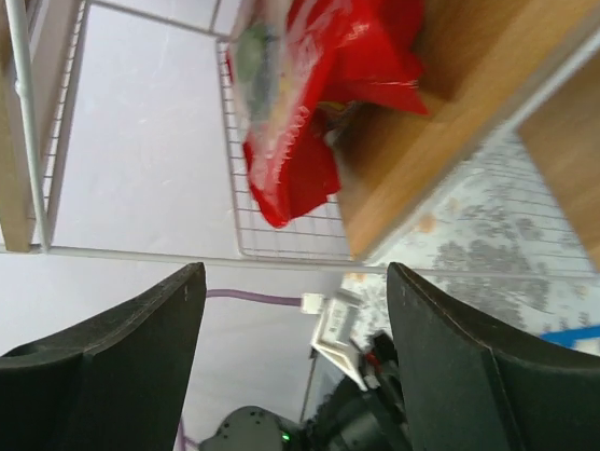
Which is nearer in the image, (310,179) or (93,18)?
(310,179)

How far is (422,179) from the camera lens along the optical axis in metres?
0.195

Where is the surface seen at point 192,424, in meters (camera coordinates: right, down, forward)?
(-0.188, 0.347, 0.739)

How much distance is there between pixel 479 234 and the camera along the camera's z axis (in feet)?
1.551

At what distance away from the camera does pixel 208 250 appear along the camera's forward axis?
65.1cm

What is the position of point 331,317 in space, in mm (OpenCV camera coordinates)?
(24, 71, 329)

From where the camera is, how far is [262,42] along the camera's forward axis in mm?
209

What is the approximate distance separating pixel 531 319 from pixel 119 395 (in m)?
0.423

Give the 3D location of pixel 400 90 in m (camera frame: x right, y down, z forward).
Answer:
(0.039, -0.053, 0.164)

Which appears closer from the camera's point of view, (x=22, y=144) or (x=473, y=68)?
(x=22, y=144)

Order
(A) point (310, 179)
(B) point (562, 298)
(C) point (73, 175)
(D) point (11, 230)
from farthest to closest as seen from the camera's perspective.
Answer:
(C) point (73, 175)
(B) point (562, 298)
(A) point (310, 179)
(D) point (11, 230)

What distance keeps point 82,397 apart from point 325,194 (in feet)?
0.598

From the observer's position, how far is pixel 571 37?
137mm

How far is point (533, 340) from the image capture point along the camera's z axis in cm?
8.2

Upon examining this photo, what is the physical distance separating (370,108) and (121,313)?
183 mm

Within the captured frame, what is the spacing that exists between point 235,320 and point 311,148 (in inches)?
21.02

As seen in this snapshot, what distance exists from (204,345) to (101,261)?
217 millimetres

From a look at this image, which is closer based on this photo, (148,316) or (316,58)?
(148,316)

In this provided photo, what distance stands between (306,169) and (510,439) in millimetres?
176

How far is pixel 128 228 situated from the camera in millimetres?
595

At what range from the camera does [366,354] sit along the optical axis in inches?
13.47

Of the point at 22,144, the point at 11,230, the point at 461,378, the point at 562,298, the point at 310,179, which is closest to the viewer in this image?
the point at 461,378

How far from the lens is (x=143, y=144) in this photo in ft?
1.865
